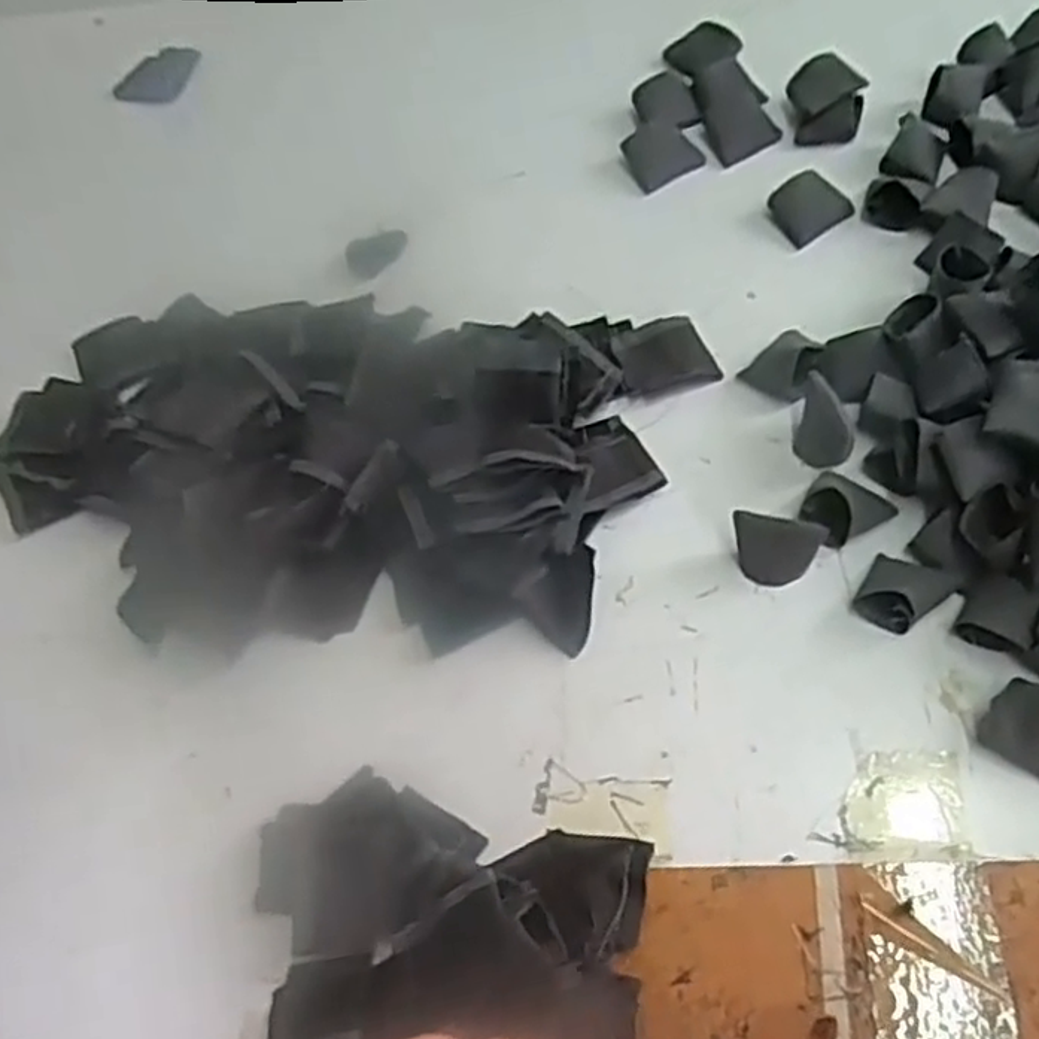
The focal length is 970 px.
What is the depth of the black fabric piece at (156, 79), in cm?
69.9
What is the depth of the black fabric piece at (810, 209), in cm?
58.3
